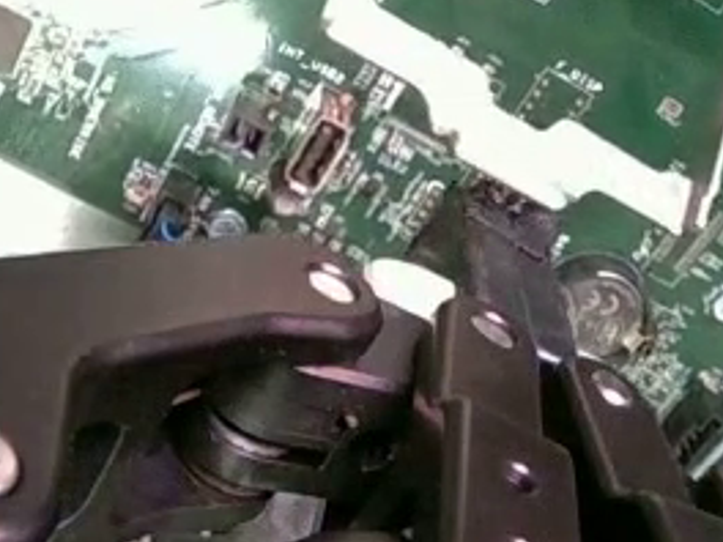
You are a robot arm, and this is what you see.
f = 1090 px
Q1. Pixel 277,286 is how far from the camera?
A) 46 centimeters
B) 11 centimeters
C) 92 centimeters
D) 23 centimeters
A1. B)

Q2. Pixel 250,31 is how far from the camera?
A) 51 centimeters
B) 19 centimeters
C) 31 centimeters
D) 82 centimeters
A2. B)

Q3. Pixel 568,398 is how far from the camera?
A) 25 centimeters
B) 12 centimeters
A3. B)

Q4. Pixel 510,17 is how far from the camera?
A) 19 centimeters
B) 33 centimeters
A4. A)

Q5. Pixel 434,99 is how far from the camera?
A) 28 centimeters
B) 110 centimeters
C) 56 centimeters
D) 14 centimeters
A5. D)

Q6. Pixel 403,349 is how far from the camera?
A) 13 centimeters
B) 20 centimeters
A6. A)

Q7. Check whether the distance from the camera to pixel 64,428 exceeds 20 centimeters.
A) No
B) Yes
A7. A)

